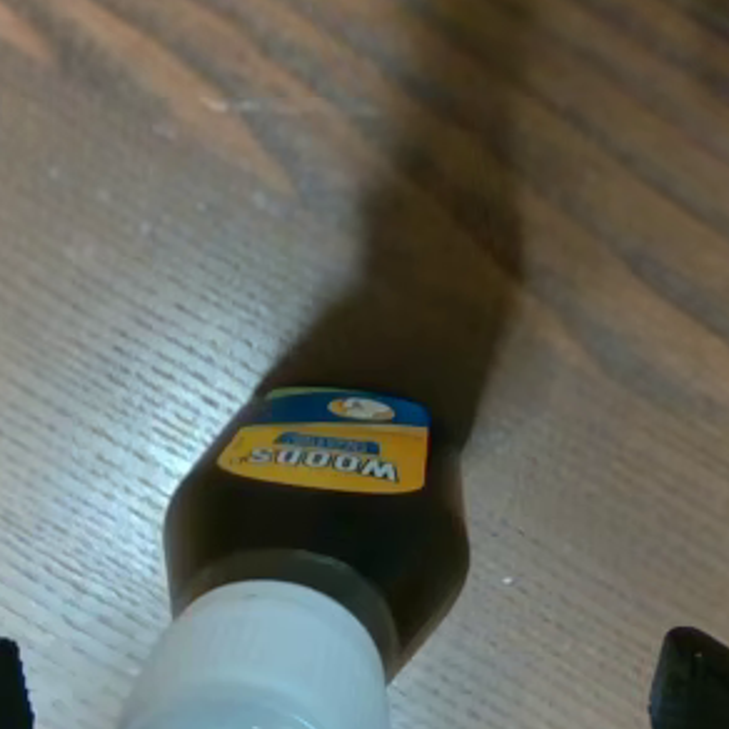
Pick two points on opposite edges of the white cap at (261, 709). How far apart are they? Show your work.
Real span ≈ 2.9 cm
Endpoints: (126, 709), (385, 709)
Span in pixels = 385 - 126 = 259 px
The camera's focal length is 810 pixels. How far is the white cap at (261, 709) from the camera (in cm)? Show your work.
Distance = focal length * real span / span in pixels = 810 * 2.9 / 259 = 9.1 cm
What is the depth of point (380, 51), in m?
0.167
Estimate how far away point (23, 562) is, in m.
0.211
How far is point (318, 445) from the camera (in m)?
0.141
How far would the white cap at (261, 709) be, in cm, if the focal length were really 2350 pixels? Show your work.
Distance = focal length * real span / span in pixels = 2350 * 2.9 / 259 = 26.3 cm
